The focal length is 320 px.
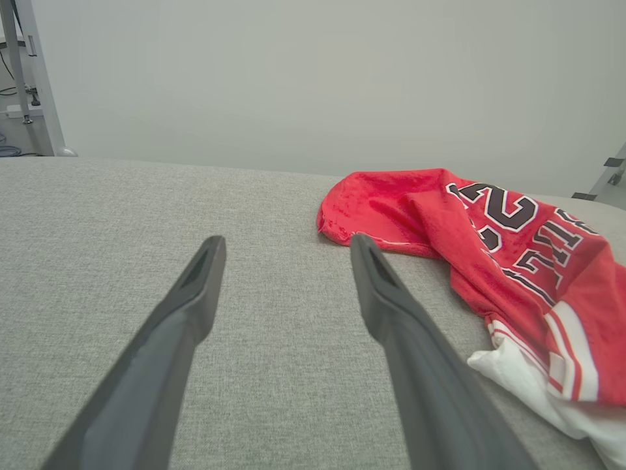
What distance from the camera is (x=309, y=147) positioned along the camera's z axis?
65.8cm

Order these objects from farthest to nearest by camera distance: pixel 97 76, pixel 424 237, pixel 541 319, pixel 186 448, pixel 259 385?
pixel 97 76, pixel 424 237, pixel 541 319, pixel 259 385, pixel 186 448

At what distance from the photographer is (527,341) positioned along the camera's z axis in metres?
0.243

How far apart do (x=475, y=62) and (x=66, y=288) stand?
695 mm

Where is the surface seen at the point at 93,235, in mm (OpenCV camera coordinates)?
(-191, 1, 256)

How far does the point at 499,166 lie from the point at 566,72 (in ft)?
0.663

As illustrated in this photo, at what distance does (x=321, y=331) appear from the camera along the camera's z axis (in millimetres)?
228

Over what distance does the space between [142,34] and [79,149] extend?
11.14 inches

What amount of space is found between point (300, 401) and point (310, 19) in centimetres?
56.1

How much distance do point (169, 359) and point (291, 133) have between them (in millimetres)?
617

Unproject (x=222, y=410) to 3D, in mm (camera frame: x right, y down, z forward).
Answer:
(-50, 98, 175)

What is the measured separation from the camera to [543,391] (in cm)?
21.2

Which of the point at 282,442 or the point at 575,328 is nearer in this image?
the point at 282,442

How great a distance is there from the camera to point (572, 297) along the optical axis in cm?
24.7

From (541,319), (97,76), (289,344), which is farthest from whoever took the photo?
(97,76)

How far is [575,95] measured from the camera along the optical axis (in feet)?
2.117

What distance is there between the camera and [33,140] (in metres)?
1.116

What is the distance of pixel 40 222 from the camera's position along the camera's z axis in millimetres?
257

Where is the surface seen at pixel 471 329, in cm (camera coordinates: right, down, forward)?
(11.9, 7.2, 25.7)

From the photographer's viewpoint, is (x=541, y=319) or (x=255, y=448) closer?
(x=255, y=448)

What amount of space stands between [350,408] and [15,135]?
63.47 inches

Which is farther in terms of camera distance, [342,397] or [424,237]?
[424,237]

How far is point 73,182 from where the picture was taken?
0.320 meters
